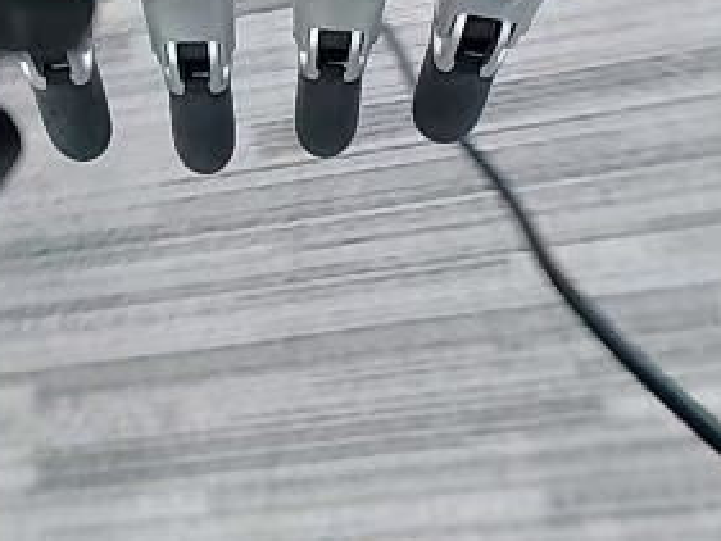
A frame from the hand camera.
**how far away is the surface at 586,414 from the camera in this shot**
~62.1 cm

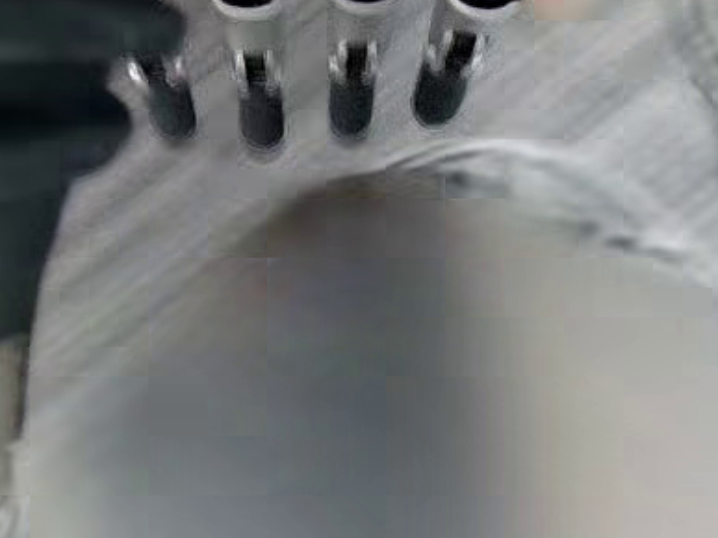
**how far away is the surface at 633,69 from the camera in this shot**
~65.3 cm

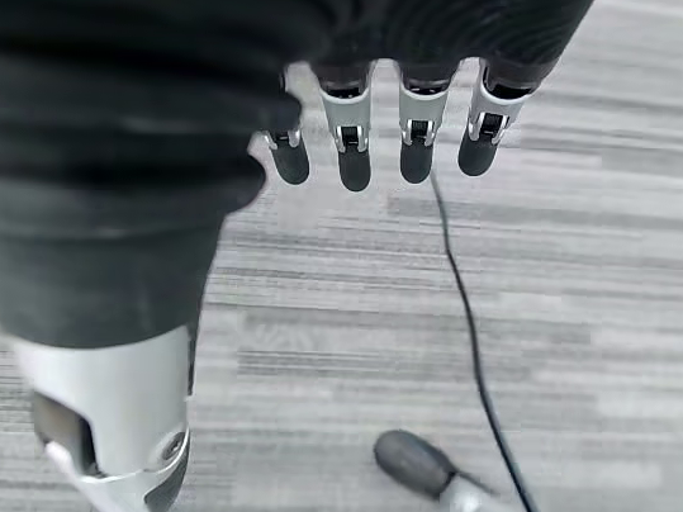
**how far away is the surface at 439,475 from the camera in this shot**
~53.8 cm

